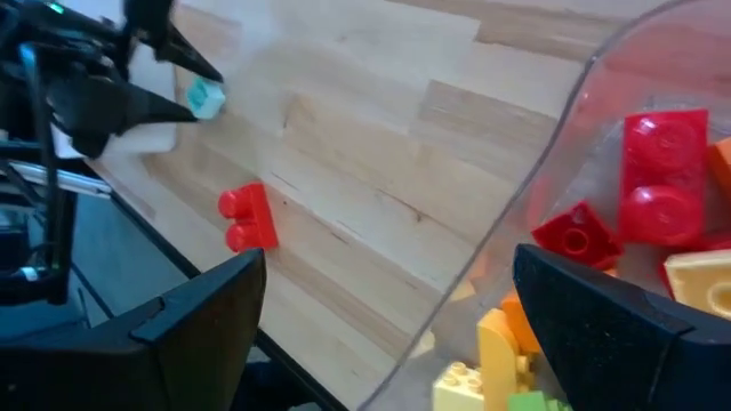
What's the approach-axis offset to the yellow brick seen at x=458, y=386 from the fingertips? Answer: About 8 cm along the axis.
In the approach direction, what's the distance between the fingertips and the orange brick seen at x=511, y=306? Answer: 9 cm or so.
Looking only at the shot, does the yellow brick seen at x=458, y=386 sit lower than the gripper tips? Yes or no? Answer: Yes.
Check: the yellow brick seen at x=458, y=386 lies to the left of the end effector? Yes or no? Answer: no
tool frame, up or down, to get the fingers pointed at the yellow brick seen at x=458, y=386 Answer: You'd move down.
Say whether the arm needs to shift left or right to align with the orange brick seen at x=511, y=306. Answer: Right for the orange brick seen at x=511, y=306.
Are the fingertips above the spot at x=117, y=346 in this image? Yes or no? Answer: Yes.
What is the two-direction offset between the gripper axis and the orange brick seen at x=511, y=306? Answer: Move the gripper 7 cm right and 8 cm down.
